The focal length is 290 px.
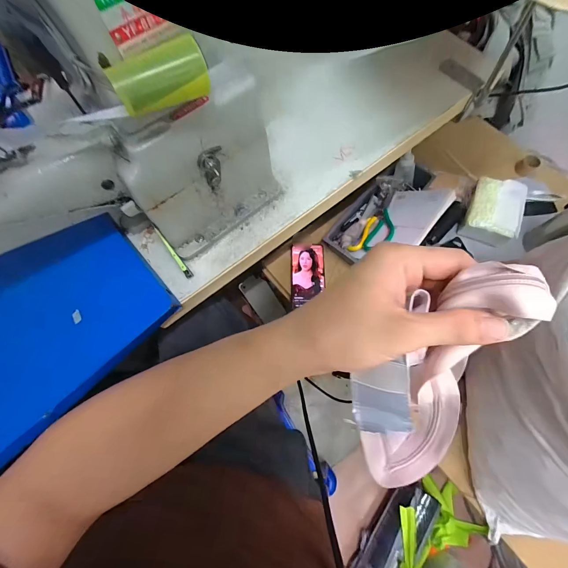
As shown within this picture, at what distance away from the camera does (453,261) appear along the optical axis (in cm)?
17.7

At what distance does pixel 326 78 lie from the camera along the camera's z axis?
500 mm

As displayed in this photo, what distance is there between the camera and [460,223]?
68.0cm

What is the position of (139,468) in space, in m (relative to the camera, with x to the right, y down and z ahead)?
(-0.111, 0.141, 0.223)

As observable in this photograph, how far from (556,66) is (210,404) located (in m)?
1.077

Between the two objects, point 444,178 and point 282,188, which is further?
point 444,178

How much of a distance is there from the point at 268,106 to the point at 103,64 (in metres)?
0.300

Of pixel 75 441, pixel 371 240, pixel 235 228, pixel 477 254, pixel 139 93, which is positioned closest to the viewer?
pixel 75 441

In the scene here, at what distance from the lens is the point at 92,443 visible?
209 millimetres

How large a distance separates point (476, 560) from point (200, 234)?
123.7 cm

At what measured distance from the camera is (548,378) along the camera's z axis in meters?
0.351

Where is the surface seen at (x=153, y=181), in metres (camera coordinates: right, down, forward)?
(-0.139, -0.110, 0.312)

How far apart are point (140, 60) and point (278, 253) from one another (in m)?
0.469

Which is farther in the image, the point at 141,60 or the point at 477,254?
the point at 477,254

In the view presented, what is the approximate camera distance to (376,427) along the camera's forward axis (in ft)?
0.765

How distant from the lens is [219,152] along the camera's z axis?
335mm

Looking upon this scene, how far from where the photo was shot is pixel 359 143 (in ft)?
1.569

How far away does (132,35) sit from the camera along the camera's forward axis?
0.223m

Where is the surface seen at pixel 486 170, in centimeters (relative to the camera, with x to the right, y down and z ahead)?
(51.3, -28.7, 73.7)

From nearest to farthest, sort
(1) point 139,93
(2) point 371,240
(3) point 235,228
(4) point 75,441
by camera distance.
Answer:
1. (4) point 75,441
2. (1) point 139,93
3. (3) point 235,228
4. (2) point 371,240

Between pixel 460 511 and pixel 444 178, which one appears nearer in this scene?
pixel 444 178

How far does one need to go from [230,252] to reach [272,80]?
29.2 centimetres

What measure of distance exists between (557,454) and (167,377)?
48.7 cm
